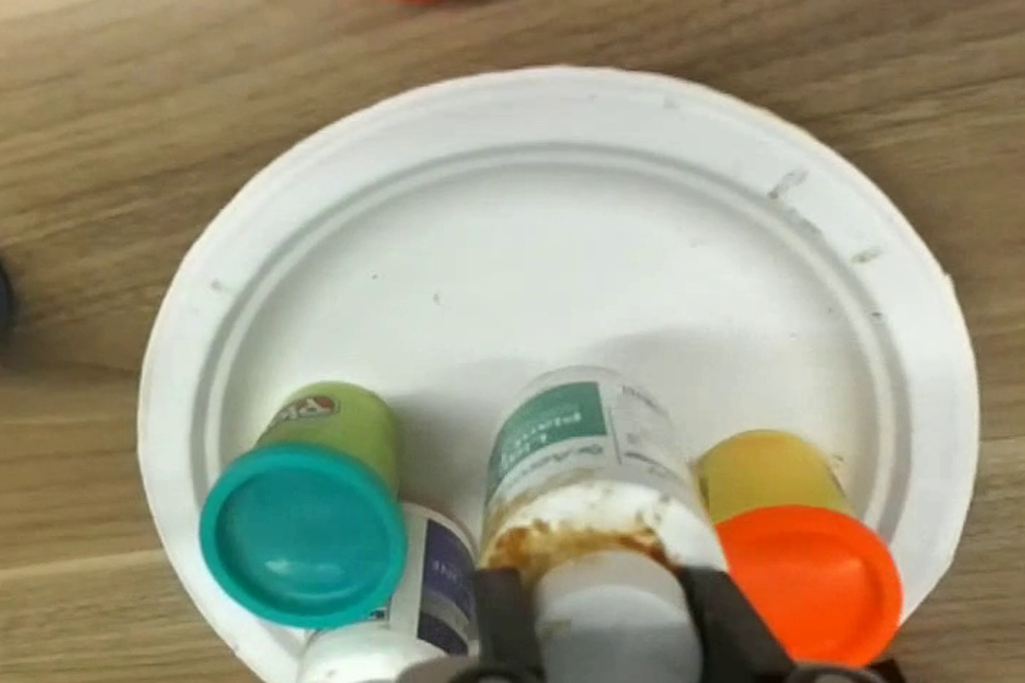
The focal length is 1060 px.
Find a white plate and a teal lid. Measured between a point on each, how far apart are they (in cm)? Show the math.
White plate: at (547, 218), depth ≈ 26.0 cm
Teal lid: at (303, 542), depth ≈ 25.7 cm
Offset across the image ≈ 10.0 cm
Depth offset = 26.0 - 25.7 = 0.3 cm
Total distance = sqrt(offset across the image^2 + depth offset^2) = sqrt(10.0^2 + 0.3^2) = 10.0 cm
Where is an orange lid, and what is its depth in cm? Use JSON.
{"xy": [816, 574], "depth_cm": 25.0}
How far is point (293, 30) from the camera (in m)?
0.245
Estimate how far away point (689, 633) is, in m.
0.154
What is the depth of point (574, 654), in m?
0.154
